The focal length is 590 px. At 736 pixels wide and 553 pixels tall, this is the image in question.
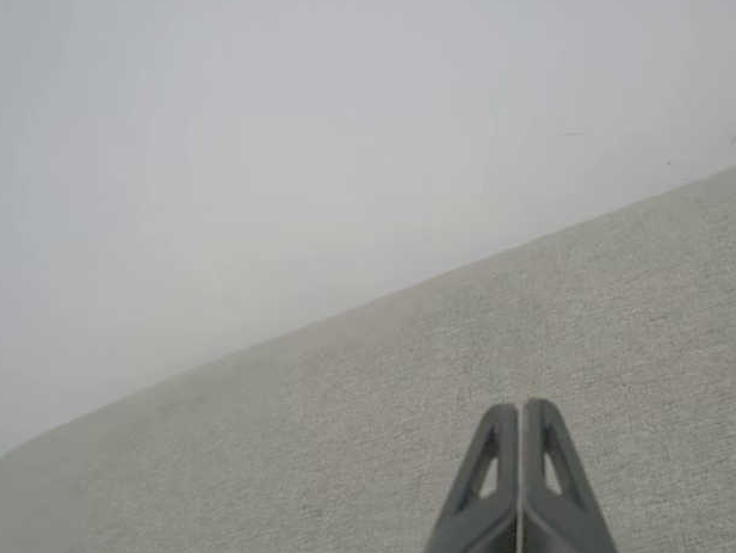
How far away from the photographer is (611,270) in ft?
1.095

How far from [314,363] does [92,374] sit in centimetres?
44.8

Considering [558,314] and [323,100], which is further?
[323,100]

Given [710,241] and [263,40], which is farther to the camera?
[263,40]

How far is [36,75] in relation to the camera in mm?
629

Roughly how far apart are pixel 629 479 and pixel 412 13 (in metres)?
0.461

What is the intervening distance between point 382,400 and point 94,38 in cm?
45.6

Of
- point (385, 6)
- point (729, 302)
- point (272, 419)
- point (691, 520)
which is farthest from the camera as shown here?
point (385, 6)

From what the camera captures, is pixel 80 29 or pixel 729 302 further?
pixel 80 29

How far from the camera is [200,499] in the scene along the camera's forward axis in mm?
368

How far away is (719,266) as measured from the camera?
0.285 metres

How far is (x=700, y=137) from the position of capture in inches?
21.28

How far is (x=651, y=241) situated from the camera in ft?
1.112

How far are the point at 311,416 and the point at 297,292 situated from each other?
33.8 cm

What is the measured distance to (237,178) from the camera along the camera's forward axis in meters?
0.647

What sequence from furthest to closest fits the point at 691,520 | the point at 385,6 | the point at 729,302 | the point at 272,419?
1. the point at 385,6
2. the point at 272,419
3. the point at 729,302
4. the point at 691,520

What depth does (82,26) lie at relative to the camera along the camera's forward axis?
601mm

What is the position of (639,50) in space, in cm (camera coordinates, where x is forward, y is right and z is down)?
(51.7, 24.9, -21.1)

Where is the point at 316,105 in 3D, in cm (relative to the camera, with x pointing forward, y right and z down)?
(60.0, -4.5, -16.2)

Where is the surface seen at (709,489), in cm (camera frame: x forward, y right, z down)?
(19.1, 12.4, 7.8)

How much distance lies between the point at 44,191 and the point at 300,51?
307 millimetres

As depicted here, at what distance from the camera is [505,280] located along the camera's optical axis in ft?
1.298

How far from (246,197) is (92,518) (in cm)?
33.6
